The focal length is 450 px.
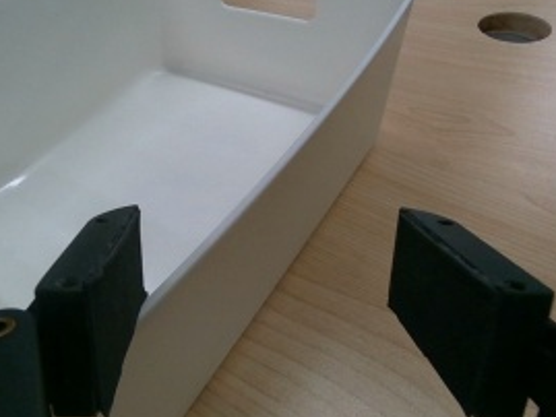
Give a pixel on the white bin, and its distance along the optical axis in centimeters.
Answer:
[104,141], 28.5 centimeters

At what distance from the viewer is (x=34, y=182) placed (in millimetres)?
260

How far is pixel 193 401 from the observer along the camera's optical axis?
0.172 m

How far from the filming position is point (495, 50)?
1.129ft

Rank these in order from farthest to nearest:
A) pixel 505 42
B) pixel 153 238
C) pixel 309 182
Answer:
pixel 505 42, pixel 153 238, pixel 309 182

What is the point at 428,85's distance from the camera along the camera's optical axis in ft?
1.045

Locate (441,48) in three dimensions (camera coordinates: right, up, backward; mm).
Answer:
(120, 119, -349)

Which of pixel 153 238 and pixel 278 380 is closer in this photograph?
pixel 278 380

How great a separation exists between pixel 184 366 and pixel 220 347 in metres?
0.036

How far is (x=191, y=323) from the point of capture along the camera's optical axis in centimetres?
11.6

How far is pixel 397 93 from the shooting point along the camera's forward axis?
1.026ft

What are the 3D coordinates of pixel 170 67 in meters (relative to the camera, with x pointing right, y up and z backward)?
(-0.082, 0.107, -0.335)

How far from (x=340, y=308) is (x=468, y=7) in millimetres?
312

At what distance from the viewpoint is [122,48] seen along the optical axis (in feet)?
0.997

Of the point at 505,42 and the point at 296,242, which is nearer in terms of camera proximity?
the point at 296,242

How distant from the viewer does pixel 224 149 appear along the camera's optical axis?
0.276 meters

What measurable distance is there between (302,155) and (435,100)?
0.202m
